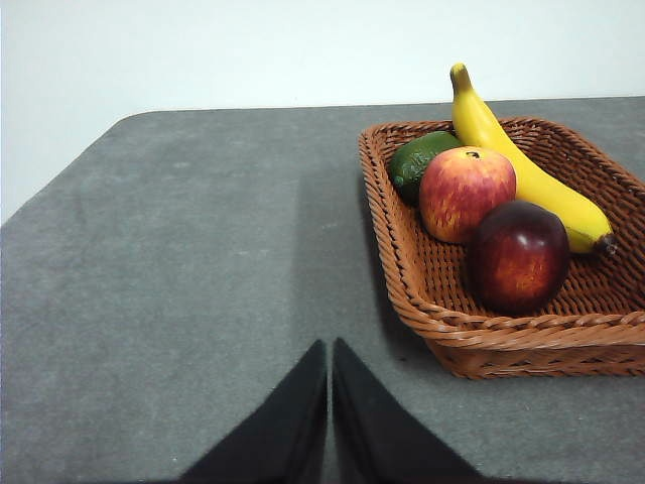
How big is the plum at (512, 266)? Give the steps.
True span ≈ 7.0 cm
Edges: (491, 310), (542, 208)
Apparent span = √((542 - 491)² + (310 - 208)²) = 114 px
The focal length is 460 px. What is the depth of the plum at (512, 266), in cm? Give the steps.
Distance from the camera = focal length × true span / apparent span = 460 × 7.0 / 114 = 28.2 cm
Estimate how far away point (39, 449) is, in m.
0.23
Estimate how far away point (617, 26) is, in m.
0.67
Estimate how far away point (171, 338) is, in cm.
29.4
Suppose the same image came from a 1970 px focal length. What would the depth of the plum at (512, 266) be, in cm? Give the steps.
Distance from the camera = focal length × true span / apparent span = 1970 × 7.0 / 114 = 121.0 cm
